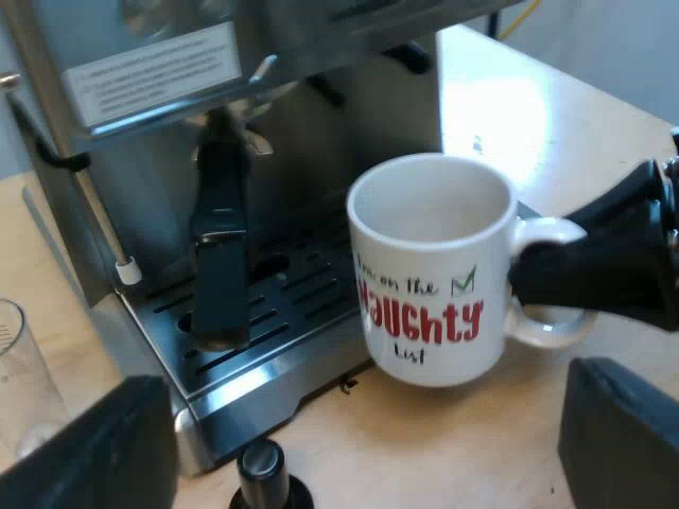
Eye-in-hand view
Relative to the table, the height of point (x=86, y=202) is 5.3 inches.
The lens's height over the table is 14.4 inches.
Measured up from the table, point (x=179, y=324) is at 2.2 inches.
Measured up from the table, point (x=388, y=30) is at 9.2 inches.
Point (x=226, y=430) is 1.4 inches above the table.
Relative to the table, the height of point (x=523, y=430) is 0.0 inches.
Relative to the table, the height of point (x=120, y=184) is 5.5 inches.
